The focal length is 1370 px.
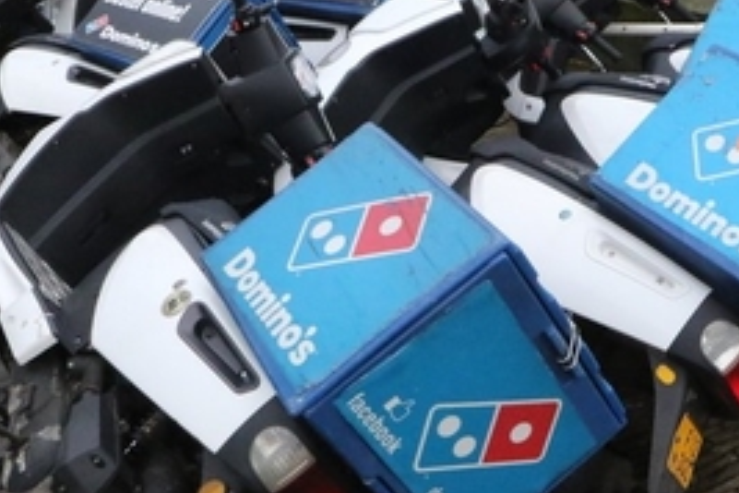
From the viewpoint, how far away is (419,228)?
2.80m

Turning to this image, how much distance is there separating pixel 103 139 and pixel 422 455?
5.09 ft

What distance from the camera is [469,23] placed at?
431 cm

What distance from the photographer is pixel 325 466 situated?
2.88 meters

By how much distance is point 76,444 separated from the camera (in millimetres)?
2986

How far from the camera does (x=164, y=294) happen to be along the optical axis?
310cm

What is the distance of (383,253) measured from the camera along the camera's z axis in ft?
9.18

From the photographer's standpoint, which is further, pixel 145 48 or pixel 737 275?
pixel 145 48

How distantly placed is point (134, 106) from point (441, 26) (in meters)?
1.03

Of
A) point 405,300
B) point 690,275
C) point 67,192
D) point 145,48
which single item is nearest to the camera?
point 405,300

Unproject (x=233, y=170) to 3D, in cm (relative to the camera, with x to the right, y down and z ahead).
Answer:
(-39, -22, 404)

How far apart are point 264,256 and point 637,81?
1776mm

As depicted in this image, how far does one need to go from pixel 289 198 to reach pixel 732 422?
1719mm

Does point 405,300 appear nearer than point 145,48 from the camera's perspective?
Yes

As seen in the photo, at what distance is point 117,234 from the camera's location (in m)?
3.97

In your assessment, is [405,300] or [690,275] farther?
[690,275]

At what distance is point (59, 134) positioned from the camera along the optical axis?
12.6ft

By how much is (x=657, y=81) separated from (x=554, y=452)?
1722 millimetres

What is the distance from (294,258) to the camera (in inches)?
114

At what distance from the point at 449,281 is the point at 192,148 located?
56.2 inches

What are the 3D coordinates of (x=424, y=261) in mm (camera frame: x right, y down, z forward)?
(112, 30, 2746)

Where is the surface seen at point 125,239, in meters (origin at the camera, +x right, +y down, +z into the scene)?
(-0.70, -0.02, 3.99)

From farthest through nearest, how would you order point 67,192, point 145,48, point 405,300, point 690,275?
point 145,48, point 67,192, point 690,275, point 405,300
